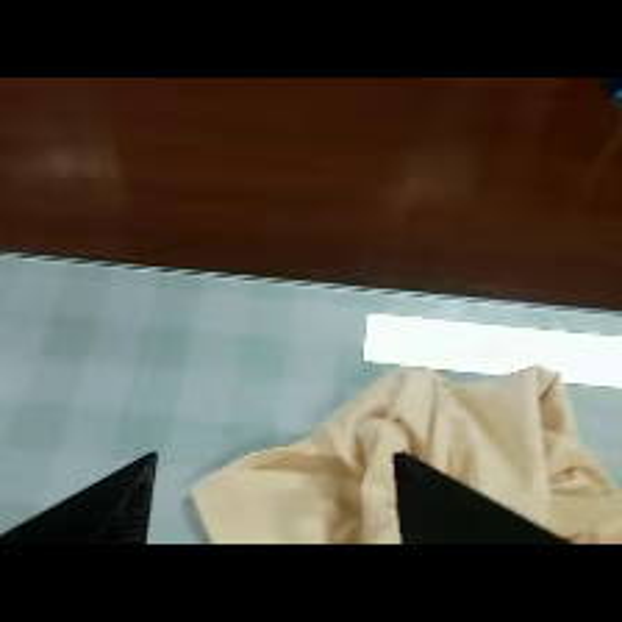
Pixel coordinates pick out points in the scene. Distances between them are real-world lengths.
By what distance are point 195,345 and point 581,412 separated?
0.306 m

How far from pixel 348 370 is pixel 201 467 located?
140 mm

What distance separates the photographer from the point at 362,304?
54.3cm

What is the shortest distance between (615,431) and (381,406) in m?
0.178

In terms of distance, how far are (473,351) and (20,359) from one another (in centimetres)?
36.2

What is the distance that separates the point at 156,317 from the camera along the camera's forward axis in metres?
0.524

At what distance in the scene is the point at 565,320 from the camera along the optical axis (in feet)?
1.772

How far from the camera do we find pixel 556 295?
553mm

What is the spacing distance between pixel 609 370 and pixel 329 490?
254 millimetres

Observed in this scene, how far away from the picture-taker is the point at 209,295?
540 mm

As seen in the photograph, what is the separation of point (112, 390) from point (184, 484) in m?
0.096

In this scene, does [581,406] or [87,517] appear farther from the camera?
[581,406]

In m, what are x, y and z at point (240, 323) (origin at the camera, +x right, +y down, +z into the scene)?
(-0.025, -0.018, 0.524)

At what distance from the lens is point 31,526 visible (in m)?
0.139

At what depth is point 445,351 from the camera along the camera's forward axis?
520mm

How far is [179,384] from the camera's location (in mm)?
492

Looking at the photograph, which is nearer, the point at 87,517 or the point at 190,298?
the point at 87,517

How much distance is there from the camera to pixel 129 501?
0.537ft

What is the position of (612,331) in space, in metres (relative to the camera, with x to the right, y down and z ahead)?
(0.287, -0.012, 0.536)

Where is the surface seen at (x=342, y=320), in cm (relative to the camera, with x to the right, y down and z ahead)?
(6.1, -2.1, 53.2)
